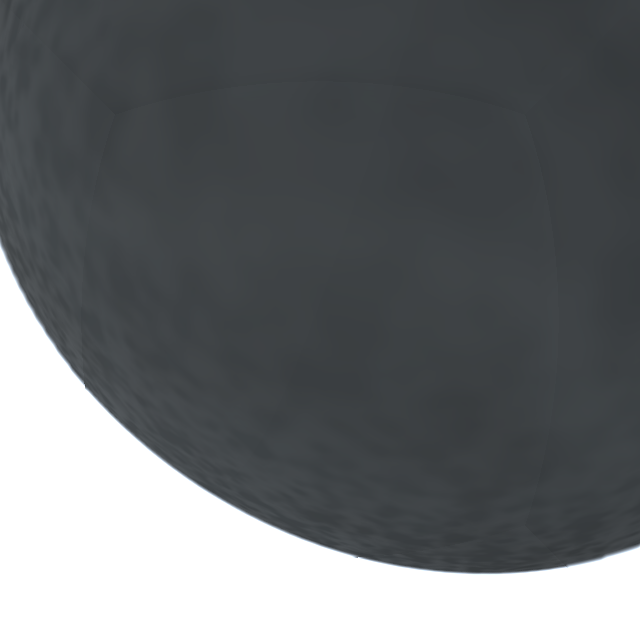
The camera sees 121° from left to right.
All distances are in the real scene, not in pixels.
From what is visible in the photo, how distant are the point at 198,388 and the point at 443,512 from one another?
0.784ft

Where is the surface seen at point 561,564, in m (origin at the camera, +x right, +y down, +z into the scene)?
(0.383, 0.388, 0.256)

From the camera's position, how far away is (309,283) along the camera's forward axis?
129 millimetres

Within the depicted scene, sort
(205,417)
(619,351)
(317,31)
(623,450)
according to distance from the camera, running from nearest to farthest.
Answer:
(317,31) < (619,351) < (623,450) < (205,417)

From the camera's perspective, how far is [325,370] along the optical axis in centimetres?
15.7

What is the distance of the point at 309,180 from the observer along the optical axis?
0.102m

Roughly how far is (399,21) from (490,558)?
0.521 metres

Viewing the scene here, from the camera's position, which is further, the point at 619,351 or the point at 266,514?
the point at 266,514

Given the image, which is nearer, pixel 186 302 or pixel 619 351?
pixel 619 351

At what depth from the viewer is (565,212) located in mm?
73

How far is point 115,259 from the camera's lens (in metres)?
0.172

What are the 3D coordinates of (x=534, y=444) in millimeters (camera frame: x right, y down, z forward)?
(125, 72, 136)

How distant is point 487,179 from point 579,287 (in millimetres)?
55

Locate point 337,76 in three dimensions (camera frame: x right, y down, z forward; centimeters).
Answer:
(0.6, -7.8, 7.6)

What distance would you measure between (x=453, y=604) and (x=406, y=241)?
0.103m

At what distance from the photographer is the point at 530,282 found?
9.2cm

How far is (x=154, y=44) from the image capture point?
80 millimetres

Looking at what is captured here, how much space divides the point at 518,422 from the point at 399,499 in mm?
143

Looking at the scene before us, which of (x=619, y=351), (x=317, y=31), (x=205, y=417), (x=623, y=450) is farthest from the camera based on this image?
(x=205, y=417)

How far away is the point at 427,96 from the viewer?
0.071 m

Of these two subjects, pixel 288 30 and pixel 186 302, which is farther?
pixel 186 302

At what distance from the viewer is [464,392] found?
133mm

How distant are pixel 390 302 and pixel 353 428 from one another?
0.316 ft
